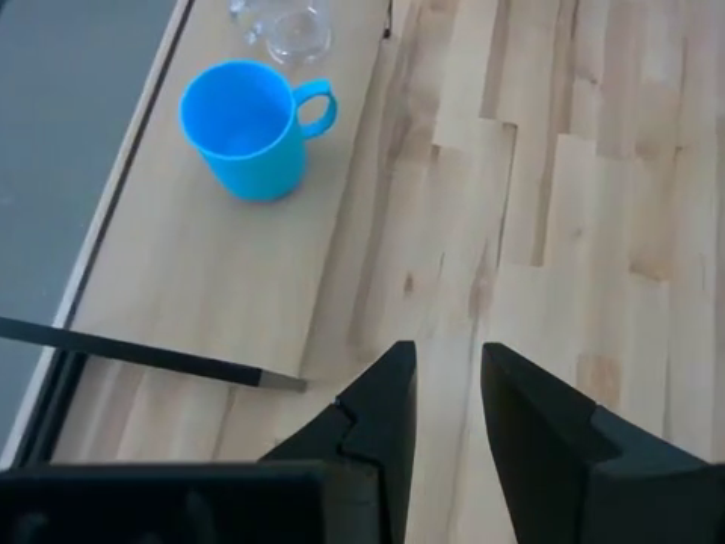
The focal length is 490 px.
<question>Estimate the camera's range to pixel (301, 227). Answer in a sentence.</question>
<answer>Pixel (301, 227) lies at roughly 47.0 centimetres from the camera.</answer>
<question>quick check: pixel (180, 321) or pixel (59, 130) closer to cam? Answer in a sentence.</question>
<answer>Of pixel (180, 321) and pixel (59, 130), the lower depth value goes to pixel (180, 321).</answer>
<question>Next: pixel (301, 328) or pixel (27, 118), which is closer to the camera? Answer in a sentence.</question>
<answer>Of the two, pixel (301, 328) and pixel (27, 118), the one nearest the camera is pixel (301, 328).</answer>
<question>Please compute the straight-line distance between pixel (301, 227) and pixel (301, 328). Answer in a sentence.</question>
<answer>A straight line from pixel (301, 227) to pixel (301, 328) would be 9.7 centimetres long.</answer>
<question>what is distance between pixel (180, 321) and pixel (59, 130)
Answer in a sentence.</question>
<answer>The estimated distance from pixel (59, 130) to pixel (180, 321) is 144.3 centimetres.</answer>
